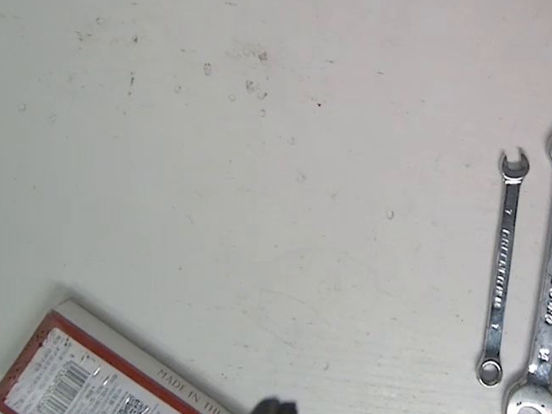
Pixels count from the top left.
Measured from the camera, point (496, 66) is 26.6 cm away.
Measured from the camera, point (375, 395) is 30.1 cm away.
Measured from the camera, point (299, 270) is 30.0 cm away.
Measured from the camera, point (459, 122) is 27.3 cm away.
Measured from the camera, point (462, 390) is 29.1 cm away.
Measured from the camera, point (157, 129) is 30.4 cm away.
